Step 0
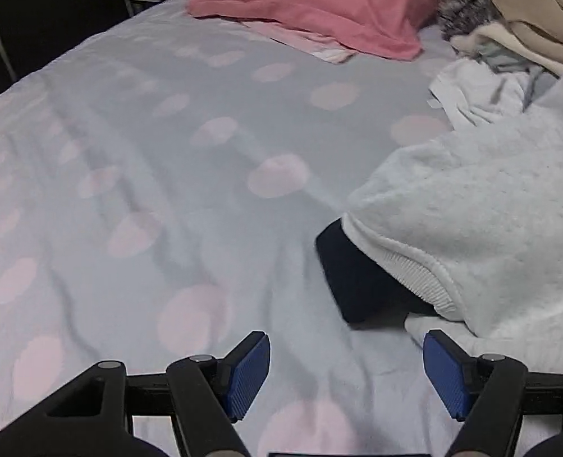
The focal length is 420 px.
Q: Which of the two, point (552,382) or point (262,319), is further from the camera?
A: point (262,319)
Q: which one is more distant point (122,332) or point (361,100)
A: point (361,100)
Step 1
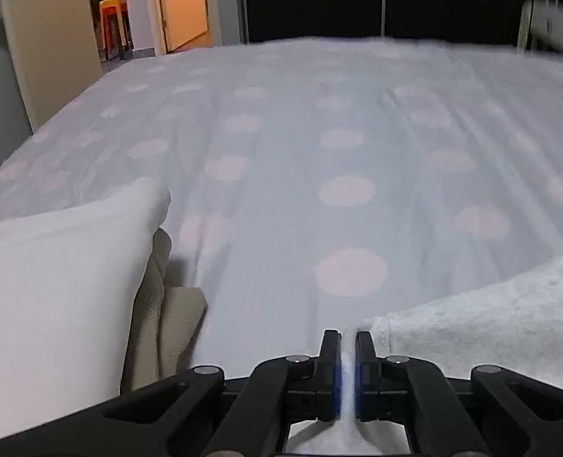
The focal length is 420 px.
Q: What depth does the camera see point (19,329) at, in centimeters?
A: 24.8
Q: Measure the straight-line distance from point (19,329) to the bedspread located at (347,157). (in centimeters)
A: 49.7
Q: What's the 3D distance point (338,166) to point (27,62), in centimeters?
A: 169.5
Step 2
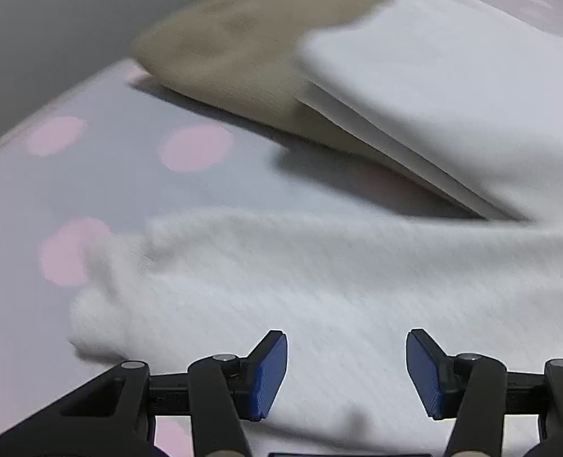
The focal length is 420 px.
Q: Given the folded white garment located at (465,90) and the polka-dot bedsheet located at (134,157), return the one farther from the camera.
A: polka-dot bedsheet
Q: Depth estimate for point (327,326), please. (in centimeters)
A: 28.3
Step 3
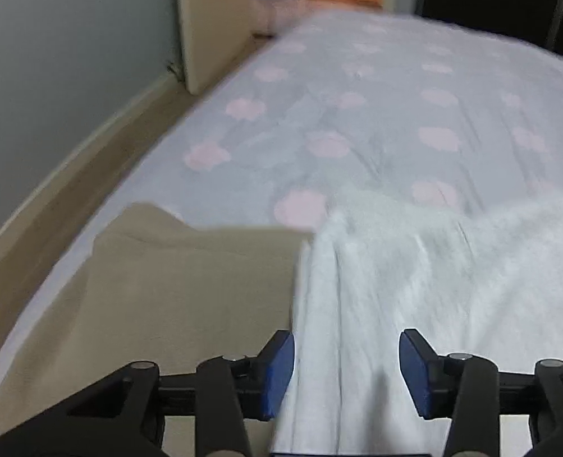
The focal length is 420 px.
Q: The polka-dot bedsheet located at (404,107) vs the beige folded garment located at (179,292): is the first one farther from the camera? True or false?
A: true
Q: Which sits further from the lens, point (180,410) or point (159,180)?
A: point (159,180)
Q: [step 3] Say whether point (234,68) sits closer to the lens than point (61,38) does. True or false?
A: false
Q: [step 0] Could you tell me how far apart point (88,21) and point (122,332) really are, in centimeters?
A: 215.0
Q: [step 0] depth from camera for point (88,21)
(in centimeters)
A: 189.7
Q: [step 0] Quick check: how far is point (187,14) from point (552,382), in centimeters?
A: 131.3
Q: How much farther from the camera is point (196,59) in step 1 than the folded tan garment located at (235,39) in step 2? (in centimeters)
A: 67.4
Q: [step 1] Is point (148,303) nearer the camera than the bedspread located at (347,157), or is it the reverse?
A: point (148,303)
